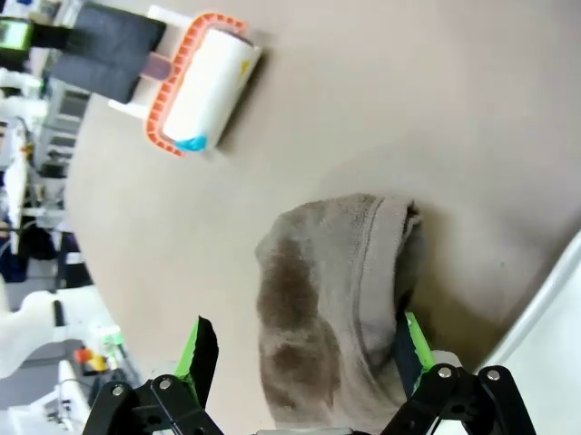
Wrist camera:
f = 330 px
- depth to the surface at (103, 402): 8 cm
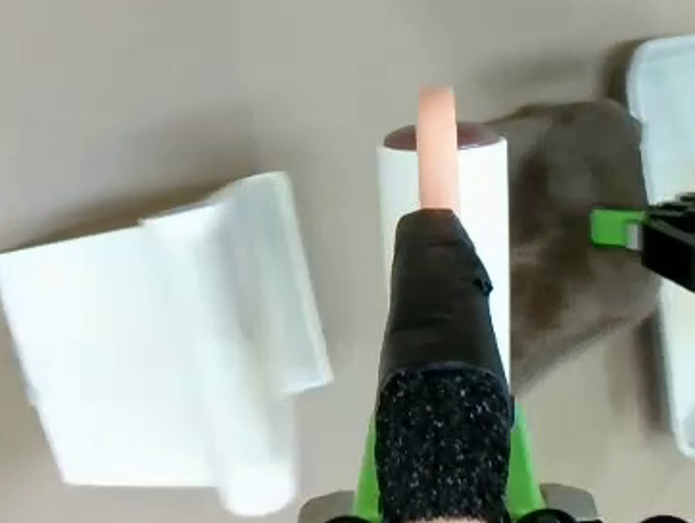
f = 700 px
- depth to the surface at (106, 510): 29 cm
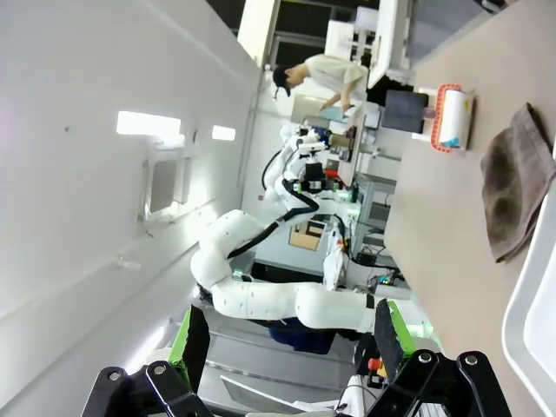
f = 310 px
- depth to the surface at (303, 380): 363 cm
